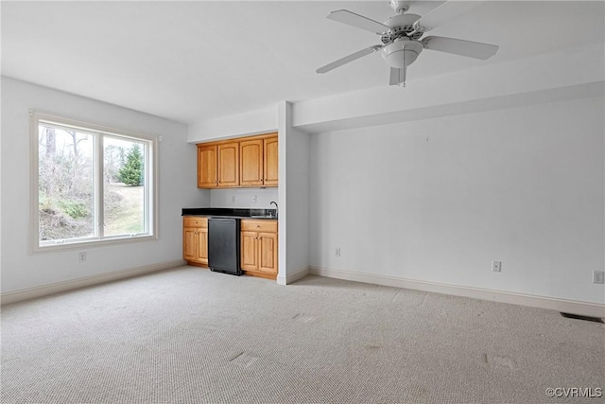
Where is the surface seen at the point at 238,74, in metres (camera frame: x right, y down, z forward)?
(-0.69, -1.38, 3.31)

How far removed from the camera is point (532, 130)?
336cm

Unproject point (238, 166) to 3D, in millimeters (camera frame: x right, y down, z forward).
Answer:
(-1073, -604, 5145)

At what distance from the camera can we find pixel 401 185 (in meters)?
4.10

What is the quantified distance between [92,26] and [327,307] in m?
3.30

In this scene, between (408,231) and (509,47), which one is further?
(408,231)

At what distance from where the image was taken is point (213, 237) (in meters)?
4.99

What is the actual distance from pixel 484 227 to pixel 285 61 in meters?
2.92

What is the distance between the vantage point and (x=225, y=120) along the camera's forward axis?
5035mm

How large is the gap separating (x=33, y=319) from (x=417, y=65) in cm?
454

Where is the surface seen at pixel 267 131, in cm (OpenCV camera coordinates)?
(-54, -108, 464)

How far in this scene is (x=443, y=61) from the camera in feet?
9.85

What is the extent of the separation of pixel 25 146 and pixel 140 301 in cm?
223

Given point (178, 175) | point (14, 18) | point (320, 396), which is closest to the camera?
point (320, 396)

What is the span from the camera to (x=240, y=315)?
3.08 metres

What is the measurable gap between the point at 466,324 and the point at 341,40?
2.81 meters

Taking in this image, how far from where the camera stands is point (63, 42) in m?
2.61

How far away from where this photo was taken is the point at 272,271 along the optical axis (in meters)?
4.46

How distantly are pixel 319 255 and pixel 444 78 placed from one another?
2901 millimetres

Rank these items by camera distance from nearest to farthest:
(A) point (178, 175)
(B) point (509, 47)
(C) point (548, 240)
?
1. (B) point (509, 47)
2. (C) point (548, 240)
3. (A) point (178, 175)

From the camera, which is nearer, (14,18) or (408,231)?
(14,18)

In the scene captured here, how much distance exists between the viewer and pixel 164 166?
5.10 metres

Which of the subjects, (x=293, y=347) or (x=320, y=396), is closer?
(x=320, y=396)
